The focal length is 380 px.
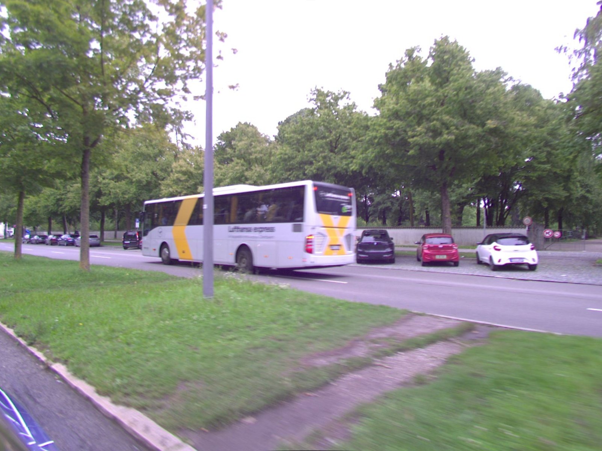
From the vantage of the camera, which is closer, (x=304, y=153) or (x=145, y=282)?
(x=145, y=282)

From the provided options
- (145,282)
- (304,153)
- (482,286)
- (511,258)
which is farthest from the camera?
(304,153)

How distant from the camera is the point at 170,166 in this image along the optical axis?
130 ft

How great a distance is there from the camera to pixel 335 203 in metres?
10.8

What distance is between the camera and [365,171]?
24.6m

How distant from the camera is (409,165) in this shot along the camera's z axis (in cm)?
2129

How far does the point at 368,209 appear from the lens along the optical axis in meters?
11.9

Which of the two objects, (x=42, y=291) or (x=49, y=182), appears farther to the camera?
(x=49, y=182)

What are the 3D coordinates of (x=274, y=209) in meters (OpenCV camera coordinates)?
(-0.89, -0.55, 12.89)

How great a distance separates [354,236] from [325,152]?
42.0ft

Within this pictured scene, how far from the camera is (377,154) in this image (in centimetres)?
1930

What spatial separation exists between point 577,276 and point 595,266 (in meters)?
3.77

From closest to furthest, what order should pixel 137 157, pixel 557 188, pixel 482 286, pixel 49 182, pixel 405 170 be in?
pixel 482 286, pixel 49 182, pixel 405 170, pixel 557 188, pixel 137 157

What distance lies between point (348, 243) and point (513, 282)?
586cm

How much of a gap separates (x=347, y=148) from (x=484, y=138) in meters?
8.23

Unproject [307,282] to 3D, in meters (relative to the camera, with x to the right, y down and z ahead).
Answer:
(0.19, 1.65, 11.09)

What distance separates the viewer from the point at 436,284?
1094cm

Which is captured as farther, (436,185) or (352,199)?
(436,185)

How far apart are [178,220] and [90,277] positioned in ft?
25.2

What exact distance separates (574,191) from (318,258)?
115 feet

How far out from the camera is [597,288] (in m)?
10.4

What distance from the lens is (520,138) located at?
18011 mm

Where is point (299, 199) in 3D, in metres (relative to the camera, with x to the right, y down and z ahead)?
(-0.05, -1.00, 14.45)
